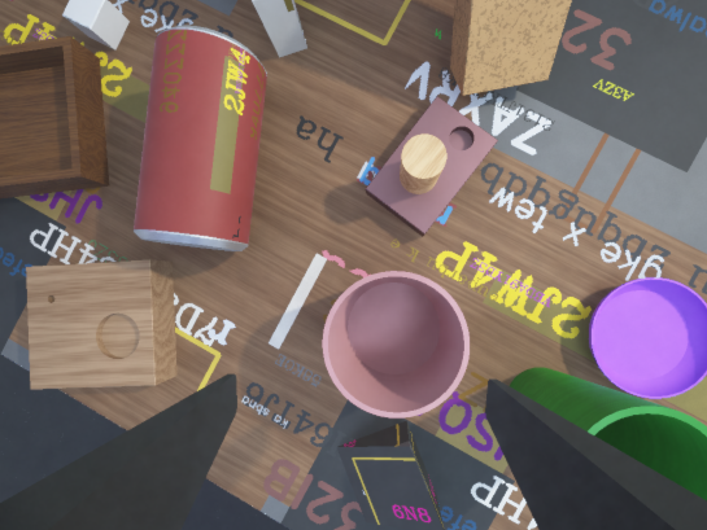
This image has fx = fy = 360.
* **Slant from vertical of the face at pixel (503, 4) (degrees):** 31
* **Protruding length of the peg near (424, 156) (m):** 0.037
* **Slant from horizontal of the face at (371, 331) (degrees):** 0
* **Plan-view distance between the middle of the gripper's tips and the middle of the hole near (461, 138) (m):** 0.148
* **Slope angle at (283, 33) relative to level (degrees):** 90
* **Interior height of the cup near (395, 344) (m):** 0.061
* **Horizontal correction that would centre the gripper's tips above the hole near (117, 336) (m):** 0.172
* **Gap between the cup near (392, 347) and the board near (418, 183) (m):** 0.031
